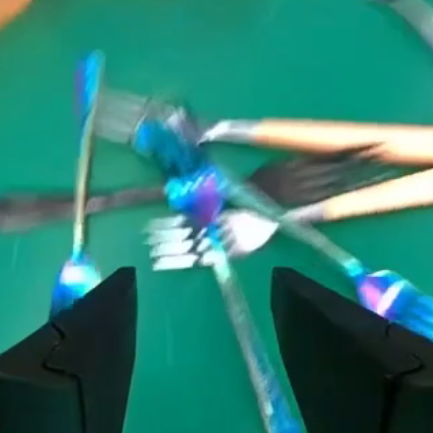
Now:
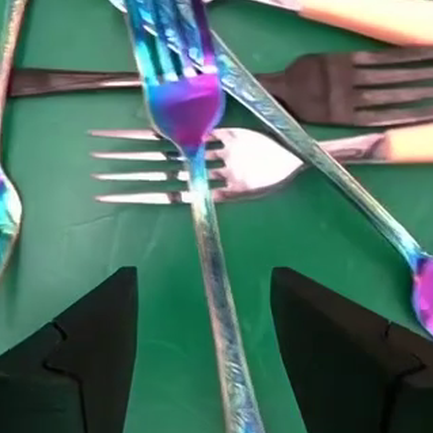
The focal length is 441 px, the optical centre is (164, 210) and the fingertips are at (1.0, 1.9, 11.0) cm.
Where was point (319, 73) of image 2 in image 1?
[273, 175]
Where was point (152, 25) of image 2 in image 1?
[169, 156]
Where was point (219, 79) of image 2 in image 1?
[216, 182]
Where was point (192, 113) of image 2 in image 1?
[203, 204]
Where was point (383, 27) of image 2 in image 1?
[304, 144]
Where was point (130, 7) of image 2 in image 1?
[155, 149]
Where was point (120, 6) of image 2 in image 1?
[148, 153]
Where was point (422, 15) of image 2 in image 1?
[326, 134]
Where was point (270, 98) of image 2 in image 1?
[249, 189]
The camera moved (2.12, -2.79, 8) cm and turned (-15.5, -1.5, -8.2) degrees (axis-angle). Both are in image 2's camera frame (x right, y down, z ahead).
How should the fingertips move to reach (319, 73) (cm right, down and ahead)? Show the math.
In image 1: (273, 175)
Lens distortion: small, but the parallax is too slight for a reliable depth
Estimated depth ≈ 14.6 cm
Right of the camera = (x - centre x) * depth / focal length = (319 - 164) * 14.6 / 441 = 5.1 cm
Down from the camera = (y - centre y) * depth / focal length = (73 - 210) * 14.6 / 441 = -4.5 cm
Offset = (right, down, depth) - fingertips = (5.1, -4.5, 14.6) - (1.0, 1.9, 11.0) = (4.1, -6.4, 3.6) cm
Would the fingertips close on that exact spot? no
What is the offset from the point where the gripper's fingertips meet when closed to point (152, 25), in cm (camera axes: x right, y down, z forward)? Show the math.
In image 1: (169, 156)
Lens distortion: small
With the camera's turn undone = (169, 156) rotated by (15.5, 1.5, 8.2) degrees = (199, 30)
Shift in x = 199 - 152 = 47 px
Pixels from centre = 199 - 164 = 35 px
Depth = (focal length * move right - pixels from centre * move ahead) / shift = (441 * 2.12 - 35 * 8) / 47 = (934.92 - 280) / 47 = 654.92 / 47 = 13.9 cm
Right of the camera = (x - centre x) * depth / focal length = (152 - 164) * 13.9 / 441 = -0.4 cm
Down from the camera = (y - centre y) * depth / focal length = (25 - 210) * 13.9 / 441 = -5.8 cm
Offset = (right, down, depth) - fingertips = (-0.4, -5.8, 13.9) - (1.0, 1.9, 11.0) = (-1.4, -7.7, 2.9) cm
Would the fingertips close on that exact spot? no
